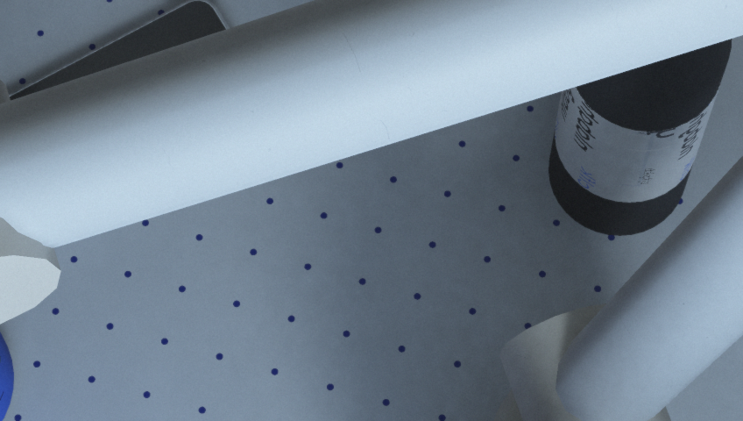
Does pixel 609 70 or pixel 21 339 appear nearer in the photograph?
pixel 609 70

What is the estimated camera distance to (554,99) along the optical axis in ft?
3.290

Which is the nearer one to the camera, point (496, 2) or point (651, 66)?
point (496, 2)

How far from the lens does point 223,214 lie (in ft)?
3.229

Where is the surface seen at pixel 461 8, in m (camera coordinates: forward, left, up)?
(0.552, -0.022, 0.049)

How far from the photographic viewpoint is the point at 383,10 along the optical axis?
22.01 inches

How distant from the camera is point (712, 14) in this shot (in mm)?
541

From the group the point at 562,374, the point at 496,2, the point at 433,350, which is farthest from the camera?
the point at 433,350

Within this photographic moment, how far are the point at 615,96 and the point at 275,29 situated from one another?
0.997 ft

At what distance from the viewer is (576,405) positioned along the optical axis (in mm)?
826

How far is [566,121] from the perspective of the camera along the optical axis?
91.4 cm

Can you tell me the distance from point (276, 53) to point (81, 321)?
422mm

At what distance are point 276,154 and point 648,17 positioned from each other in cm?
10.0

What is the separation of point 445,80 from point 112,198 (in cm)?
9.3

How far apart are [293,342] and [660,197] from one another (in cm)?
16.6

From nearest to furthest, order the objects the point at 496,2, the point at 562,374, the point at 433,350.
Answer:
the point at 496,2 < the point at 562,374 < the point at 433,350

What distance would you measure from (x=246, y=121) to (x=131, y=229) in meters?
0.421

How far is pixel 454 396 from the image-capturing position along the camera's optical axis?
3.131 feet

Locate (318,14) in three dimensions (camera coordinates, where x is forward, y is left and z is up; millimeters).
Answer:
(568, 13, 49)

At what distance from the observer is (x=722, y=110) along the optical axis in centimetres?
100.1

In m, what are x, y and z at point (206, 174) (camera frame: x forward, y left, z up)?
(0.577, 0.042, 0.009)

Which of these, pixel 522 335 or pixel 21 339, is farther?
pixel 21 339

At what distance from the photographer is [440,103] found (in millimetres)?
561
